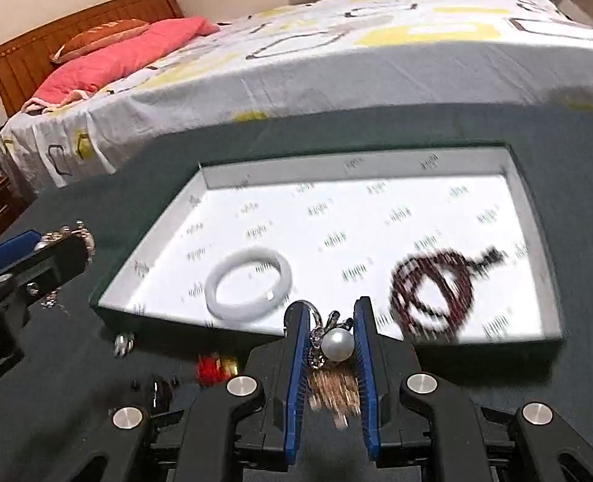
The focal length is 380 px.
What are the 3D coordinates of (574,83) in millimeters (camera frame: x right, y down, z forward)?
(413, -234, 413)

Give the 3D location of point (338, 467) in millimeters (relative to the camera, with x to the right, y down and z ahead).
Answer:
(19, 118, 169)

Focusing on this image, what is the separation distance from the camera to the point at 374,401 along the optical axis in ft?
0.24

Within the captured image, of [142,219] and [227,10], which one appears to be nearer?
[142,219]

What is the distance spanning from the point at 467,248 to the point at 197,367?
21.1 cm

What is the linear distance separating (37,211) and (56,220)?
110mm

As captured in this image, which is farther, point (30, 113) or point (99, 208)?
point (30, 113)

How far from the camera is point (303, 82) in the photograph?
1.966 feet

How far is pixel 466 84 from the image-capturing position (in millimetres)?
489

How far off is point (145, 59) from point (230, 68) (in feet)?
2.77

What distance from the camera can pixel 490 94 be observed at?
47.9 cm

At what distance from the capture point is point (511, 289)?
8.63 inches

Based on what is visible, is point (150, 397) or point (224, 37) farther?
point (224, 37)

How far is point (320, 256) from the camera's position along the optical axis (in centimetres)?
29.6

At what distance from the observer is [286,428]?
0.07 m

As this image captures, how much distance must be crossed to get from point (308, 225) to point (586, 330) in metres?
0.24

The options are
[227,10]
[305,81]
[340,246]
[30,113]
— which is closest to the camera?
[340,246]

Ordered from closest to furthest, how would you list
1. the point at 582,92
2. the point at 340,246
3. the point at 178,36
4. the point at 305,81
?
1. the point at 340,246
2. the point at 582,92
3. the point at 305,81
4. the point at 178,36

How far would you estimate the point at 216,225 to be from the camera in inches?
14.43

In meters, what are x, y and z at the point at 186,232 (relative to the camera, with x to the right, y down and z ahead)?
(-0.112, -0.008, 0.373)

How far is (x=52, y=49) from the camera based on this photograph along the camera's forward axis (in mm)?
1310

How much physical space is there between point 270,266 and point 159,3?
2.33 meters

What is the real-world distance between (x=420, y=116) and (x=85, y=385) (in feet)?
1.66
